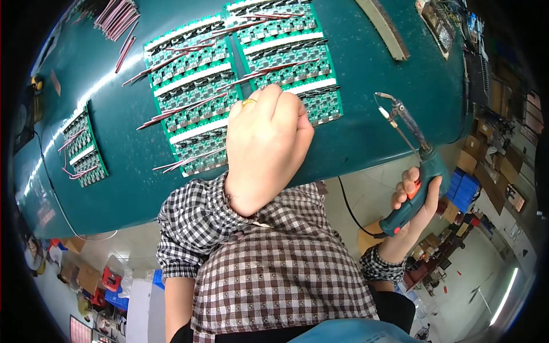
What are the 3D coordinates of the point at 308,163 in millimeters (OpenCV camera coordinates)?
(41, -15, 250)

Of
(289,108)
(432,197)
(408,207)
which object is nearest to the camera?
(289,108)

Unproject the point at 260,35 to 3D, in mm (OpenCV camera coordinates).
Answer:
(-22, -155, 149)

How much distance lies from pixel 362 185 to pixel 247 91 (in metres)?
1.33

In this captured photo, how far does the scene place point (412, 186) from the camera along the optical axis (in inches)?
7.72

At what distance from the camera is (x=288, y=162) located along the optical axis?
169 mm

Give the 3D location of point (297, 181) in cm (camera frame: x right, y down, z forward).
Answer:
(2.5, 1.1, 26.3)

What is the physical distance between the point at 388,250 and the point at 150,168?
1.418 feet

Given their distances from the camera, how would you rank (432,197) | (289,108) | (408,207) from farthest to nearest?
(408,207) > (432,197) > (289,108)

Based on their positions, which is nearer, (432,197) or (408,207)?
(432,197)

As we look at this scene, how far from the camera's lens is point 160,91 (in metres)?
0.15

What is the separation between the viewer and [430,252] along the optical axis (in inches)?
93.42

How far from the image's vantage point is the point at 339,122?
22.8 centimetres

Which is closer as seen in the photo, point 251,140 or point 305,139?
point 251,140

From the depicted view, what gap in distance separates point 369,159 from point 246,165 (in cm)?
21.4

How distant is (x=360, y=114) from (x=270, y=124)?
15.8 centimetres

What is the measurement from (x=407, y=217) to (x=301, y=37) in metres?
0.29

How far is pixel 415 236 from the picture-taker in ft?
0.73

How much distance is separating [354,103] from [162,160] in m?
0.28

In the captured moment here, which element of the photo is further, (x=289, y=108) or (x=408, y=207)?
(x=408, y=207)

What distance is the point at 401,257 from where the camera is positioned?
0.27 m

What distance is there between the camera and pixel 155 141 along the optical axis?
183 mm

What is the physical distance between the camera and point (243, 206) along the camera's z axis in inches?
7.28
